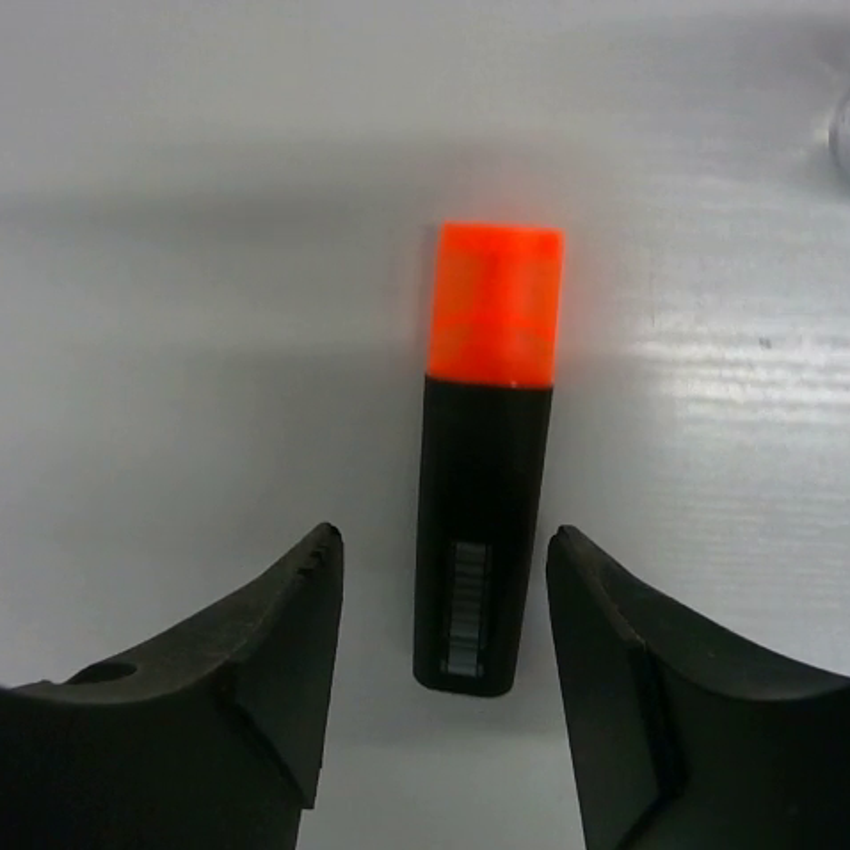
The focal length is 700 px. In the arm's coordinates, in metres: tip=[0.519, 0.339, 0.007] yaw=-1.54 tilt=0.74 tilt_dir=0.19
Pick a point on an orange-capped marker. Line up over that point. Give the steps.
Orange-capped marker: at (489, 377)
Going straight down, the gripper lands at: (445, 539)
Error right in the picture ≈ 0.010 m
Error up in the picture ≈ 0.034 m
Picture right, in the arm's axes = (cos(yaw), sin(yaw)) = (cos(-1.54), sin(-1.54)) = (0.031, -1.000)
Picture up, in the arm's axes = (-sin(yaw), cos(yaw)) = (1.000, 0.031)
Move = error right · picture right + error up · picture up = 0.010 · (0.031, -1.000) + 0.034 · (1.000, 0.031) = (0.034, -0.009) m
Target = tip + move = (0.519, 0.339) + (0.034, -0.009) = (0.553, 0.330) m
Length of the move = √(0.034² + (-0.009)²) = 0.035 m
Already lined up (within 0.02 m)? 0.035 ≥ 0.02, so no
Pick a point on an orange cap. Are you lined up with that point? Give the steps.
Orange cap: at (498, 271)
Going straight down, the gripper lands at: (445, 539)
Error right in the picture ≈ 0.013 m
Error up in the picture ≈ 0.056 m
Picture right, in the arm's axes = (cos(yaw), sin(yaw)) = (cos(-1.54), sin(-1.54)) = (0.031, -1.000)
Picture up, in the arm's axes = (-sin(yaw), cos(yaw)) = (1.000, 0.031)
Move = error right · picture right + error up · picture up = 0.013 · (0.031, -1.000) + 0.056 · (1.000, 0.031) = (0.056, -0.011) m
Target = tip + move = (0.519, 0.339) + (0.056, -0.011) = (0.575, 0.328) m
Length of the move = √(0.056² + (-0.011)²) = 0.057 m
Lined up (within 0.02 m)? 0.057 ≥ 0.02, so no
